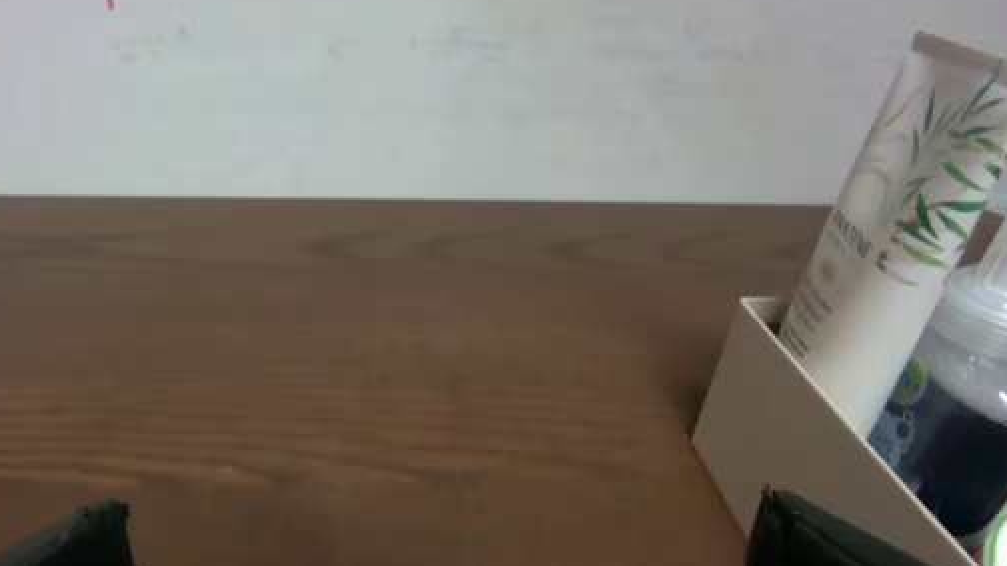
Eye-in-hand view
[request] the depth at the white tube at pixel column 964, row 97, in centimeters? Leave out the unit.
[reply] 21.1
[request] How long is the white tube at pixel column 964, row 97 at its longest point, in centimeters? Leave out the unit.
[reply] 12.5
